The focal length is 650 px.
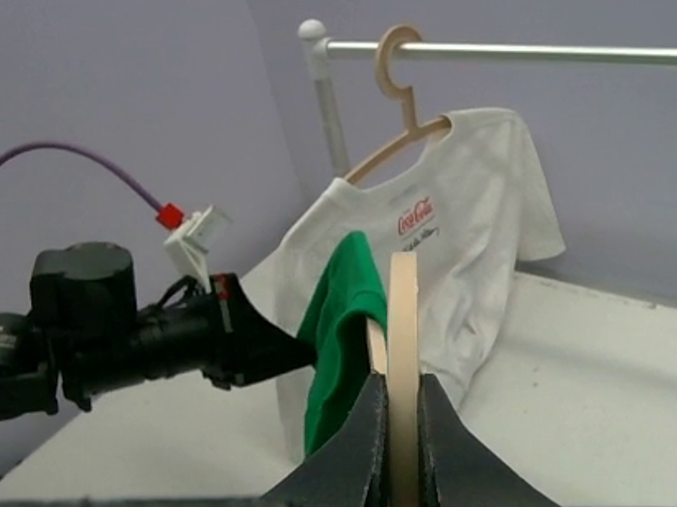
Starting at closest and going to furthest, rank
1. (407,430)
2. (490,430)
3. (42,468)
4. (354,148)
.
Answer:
(407,430) → (490,430) → (42,468) → (354,148)

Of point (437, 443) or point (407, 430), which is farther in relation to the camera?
point (407, 430)

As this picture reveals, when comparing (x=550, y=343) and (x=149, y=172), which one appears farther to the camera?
(x=149, y=172)

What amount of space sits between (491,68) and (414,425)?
0.840m

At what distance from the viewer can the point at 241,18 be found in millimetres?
1118

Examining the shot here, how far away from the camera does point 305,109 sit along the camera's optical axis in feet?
3.854

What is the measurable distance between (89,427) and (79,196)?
1.073ft

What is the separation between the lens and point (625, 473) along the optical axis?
672 mm

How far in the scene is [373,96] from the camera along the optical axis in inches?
41.48

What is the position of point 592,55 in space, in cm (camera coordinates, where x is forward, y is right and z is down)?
(58.2, 23.3, -18.3)

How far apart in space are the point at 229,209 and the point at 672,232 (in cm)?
73.1

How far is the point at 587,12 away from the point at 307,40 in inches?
13.26

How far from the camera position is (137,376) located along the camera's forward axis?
54.1 cm

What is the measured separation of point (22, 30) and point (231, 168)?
1.265 feet

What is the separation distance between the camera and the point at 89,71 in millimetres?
944

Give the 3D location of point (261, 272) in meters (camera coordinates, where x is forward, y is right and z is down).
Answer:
(1.166, -0.133, 0.034)

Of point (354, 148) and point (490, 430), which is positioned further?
point (354, 148)

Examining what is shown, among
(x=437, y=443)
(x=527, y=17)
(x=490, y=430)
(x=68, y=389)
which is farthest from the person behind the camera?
(x=527, y=17)

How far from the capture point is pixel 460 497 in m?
0.079

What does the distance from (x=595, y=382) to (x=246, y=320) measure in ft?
1.555

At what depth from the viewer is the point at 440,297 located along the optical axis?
816 mm

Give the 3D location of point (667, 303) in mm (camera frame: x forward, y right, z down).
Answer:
(877, 471, 71)

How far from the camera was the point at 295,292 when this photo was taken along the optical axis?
677mm
